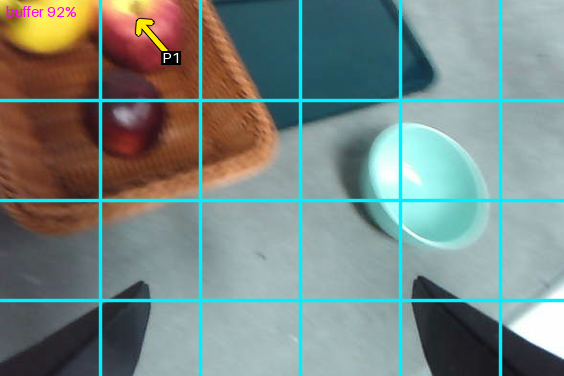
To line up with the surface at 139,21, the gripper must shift left.
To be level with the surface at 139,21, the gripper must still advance 25.4 cm.
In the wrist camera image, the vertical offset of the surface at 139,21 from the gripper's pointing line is 7.2 cm up.
